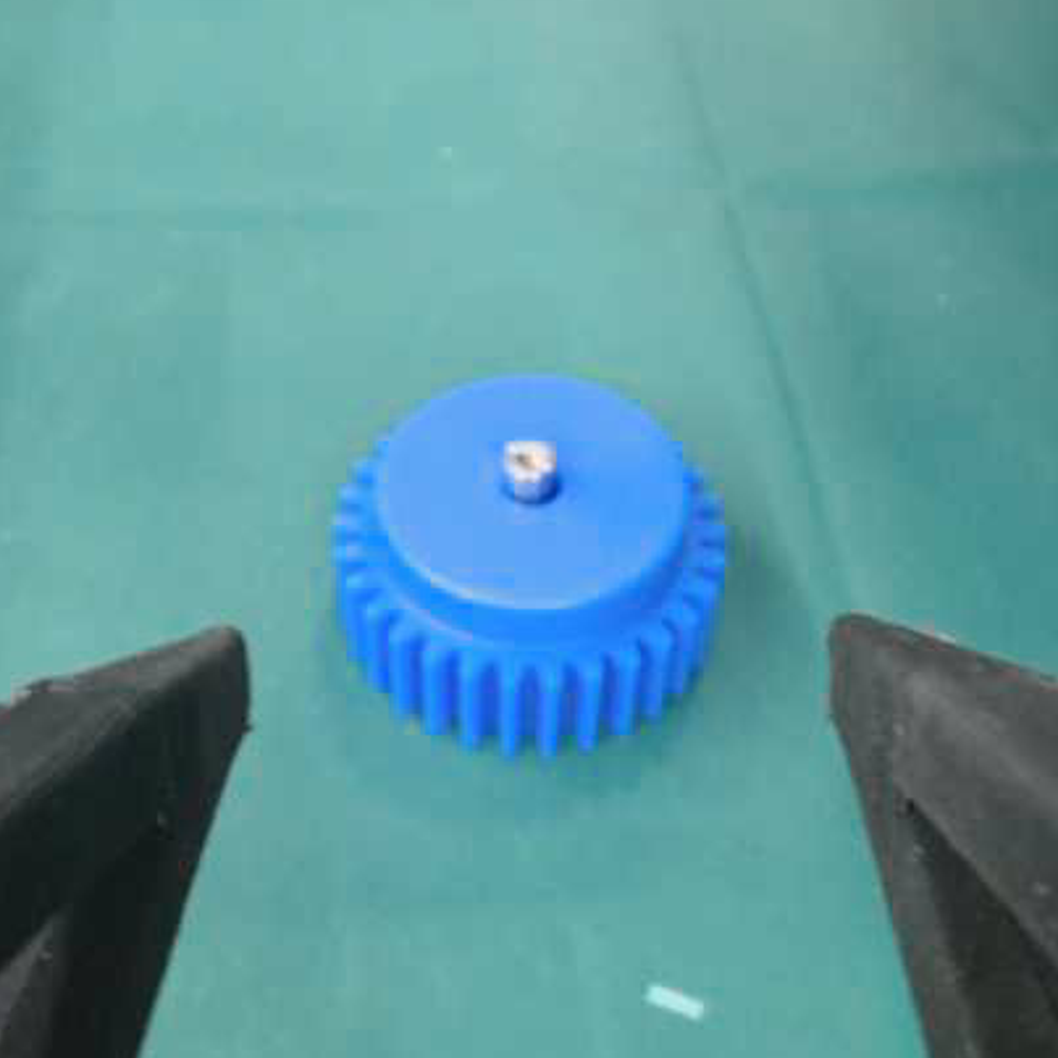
**Question:** Would you mind estimating how wide the gear is (centimeters)? Digits only.
**Answer:** 8.9

